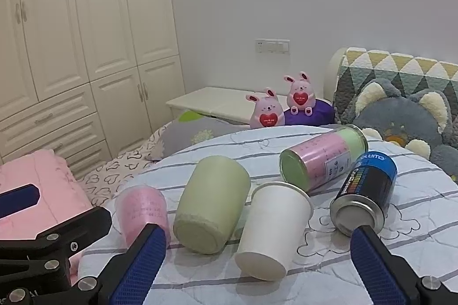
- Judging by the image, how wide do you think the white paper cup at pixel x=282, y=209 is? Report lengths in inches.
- My estimate is 2.2 in.
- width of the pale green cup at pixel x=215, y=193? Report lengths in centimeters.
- I'd estimate 6.9 cm.
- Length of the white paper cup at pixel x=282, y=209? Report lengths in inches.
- close to 4.1 in
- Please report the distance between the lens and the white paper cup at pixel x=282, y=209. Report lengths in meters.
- It's about 0.268 m away.
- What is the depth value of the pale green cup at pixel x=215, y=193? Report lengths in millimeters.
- It's roughly 295 mm from the lens.
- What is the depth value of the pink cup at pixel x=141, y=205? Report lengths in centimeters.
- It's 29.2 cm away.
